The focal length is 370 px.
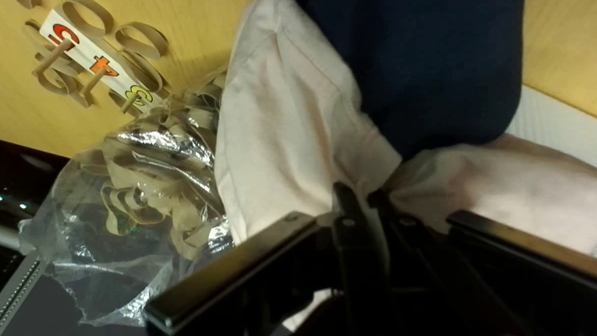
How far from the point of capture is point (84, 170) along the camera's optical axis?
26.2 cm

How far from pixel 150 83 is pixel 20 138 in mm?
483

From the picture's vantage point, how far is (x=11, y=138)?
72.5 centimetres

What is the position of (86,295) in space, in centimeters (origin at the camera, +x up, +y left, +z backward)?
(-10.0, 16.6, -28.5)

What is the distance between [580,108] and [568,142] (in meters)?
0.028

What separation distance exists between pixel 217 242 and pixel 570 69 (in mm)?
276

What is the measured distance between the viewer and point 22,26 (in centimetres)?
40.2

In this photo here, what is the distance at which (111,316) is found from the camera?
0.925ft

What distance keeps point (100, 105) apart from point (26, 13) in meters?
0.139

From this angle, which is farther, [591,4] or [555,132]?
[555,132]

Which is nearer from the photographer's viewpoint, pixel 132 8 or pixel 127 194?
pixel 127 194

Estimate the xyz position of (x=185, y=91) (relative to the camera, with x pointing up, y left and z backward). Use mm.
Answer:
(61, 90, -292)

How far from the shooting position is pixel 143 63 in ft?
1.265

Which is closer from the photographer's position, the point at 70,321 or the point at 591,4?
the point at 591,4

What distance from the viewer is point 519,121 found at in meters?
0.264

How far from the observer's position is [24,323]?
0.574 m

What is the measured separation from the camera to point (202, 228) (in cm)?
27.9

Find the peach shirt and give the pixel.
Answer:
(287,120)
